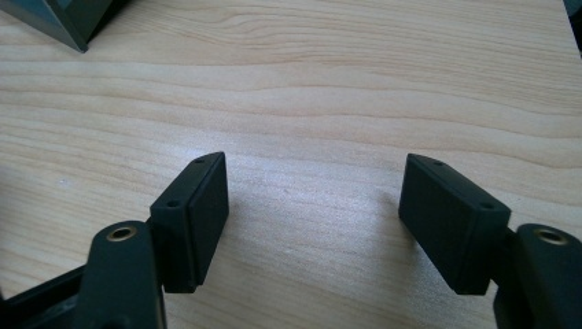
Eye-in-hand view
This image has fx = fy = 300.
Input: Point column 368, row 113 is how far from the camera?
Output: 13.0 centimeters
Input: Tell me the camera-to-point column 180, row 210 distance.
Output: 6.3 centimeters
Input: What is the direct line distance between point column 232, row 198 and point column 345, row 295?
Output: 5.1 centimeters
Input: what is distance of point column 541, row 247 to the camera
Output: 5.8 centimeters
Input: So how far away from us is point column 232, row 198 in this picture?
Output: 10.9 centimeters
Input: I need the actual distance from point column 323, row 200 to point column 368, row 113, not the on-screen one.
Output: 4.7 centimeters
